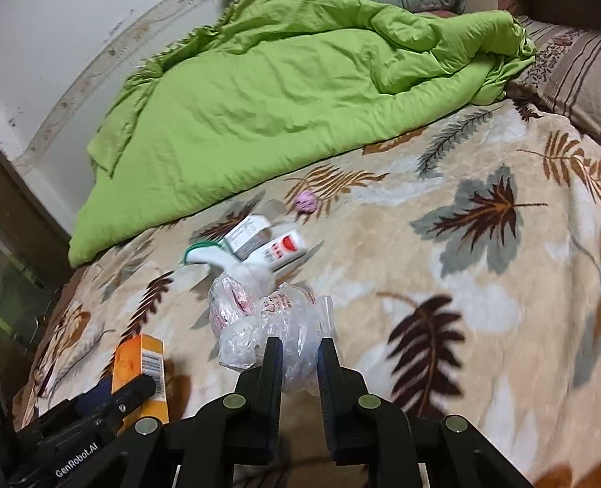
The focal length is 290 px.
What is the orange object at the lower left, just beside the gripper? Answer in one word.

Box

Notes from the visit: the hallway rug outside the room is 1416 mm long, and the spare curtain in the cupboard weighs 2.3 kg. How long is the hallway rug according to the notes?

The hallway rug is 1416 mm long.

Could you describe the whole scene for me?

A leaf-print sheet in beige, brown and grey covers a bed, with a bright green quilt bunched up at the back and striped fabric at the upper right. Crumpled clear plastic, some white items and a small pinkish-purple wad lie near the middle. Black gripper jaws reach in from the bottom, and a pale wall stands at the upper left.

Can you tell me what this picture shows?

A black gripper reaches over a bed where crumpled clear plastic and a few small items lie on a patterned sheet.

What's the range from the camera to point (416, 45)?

Close to 42.2 centimeters.

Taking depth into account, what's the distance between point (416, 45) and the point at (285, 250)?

Just about 47.7 centimeters.

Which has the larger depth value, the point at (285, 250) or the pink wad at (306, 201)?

the pink wad

